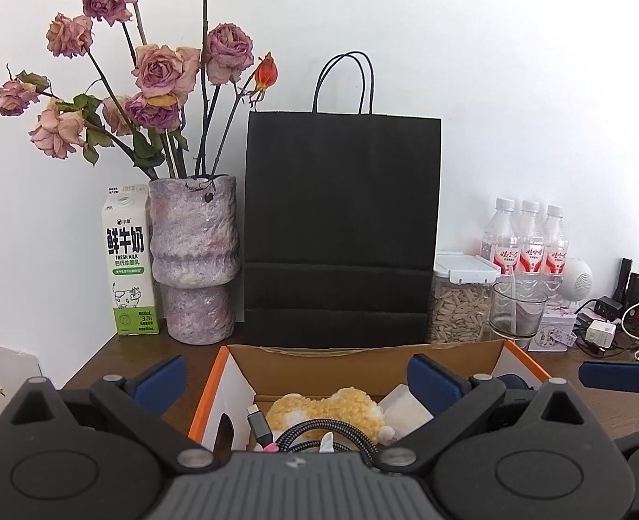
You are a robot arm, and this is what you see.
### Find out if the plush at pixel [328, 413] is farther than 20 cm from the camera
Return a boolean.
true

### Check whether the distance from the camera to the black paper bag at pixel [342, 230] exceeds 90 cm. Return a boolean.
false

### Which has more distance from the camera: pixel [304, 181] or the box at pixel [361, 355]?
pixel [304, 181]

### How far off is the black paper bag at pixel [342, 230] from the box at pixel [361, 355]?
16.5 cm

### For this image, determine the depth of the milk carton at pixel [128, 262].
45.8 cm

### How far from the camera would you say pixel [250, 267] is?
45.1 cm

### Pixel [383, 140] is how far from the camera?
41.6 cm

### distance from camera to pixel [497, 168]?
53.1 cm

